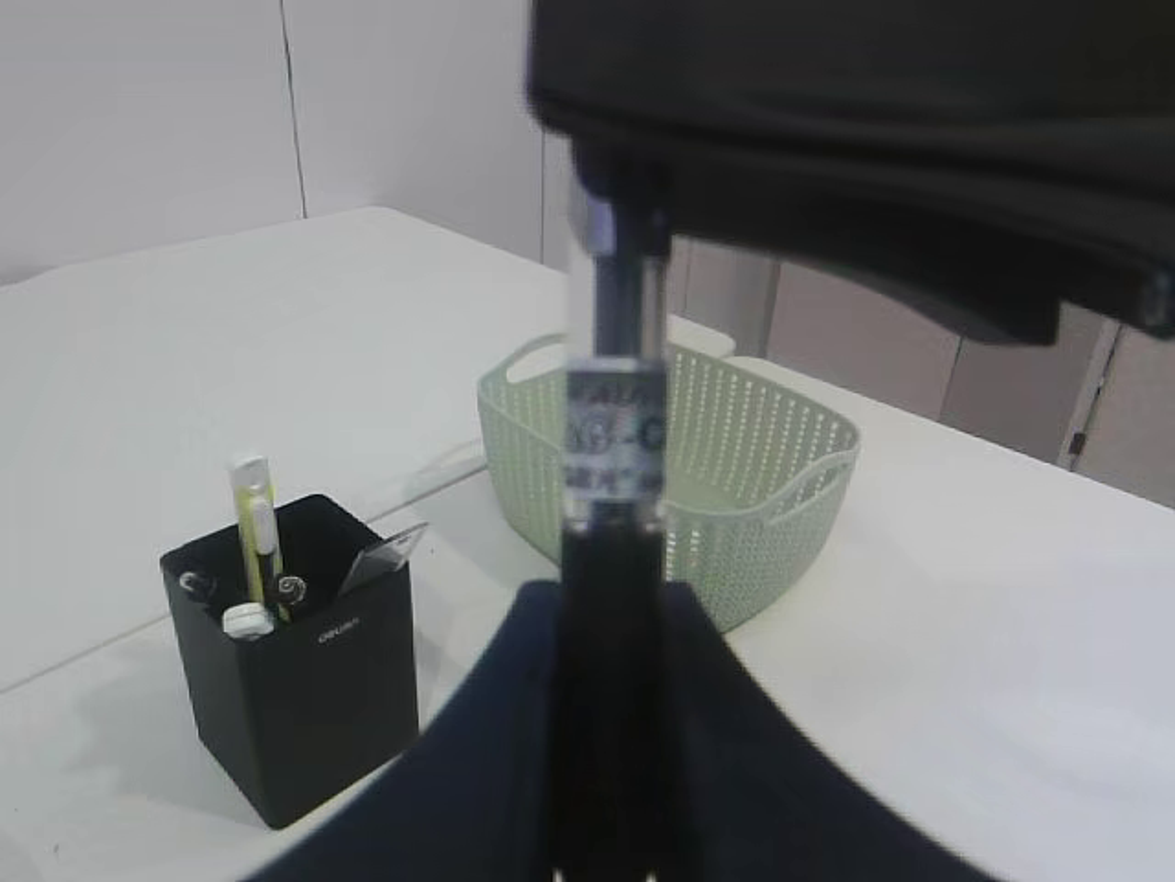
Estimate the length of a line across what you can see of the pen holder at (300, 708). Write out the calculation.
Real size ~ 10.3 cm
Edges: (191, 701), (412, 616)
Apparent size = sqrt((412 - 191)**2 + (701 - 616)**2) = 237 px
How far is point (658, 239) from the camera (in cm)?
9.5
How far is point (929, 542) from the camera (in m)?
0.567
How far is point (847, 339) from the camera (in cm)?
175.9
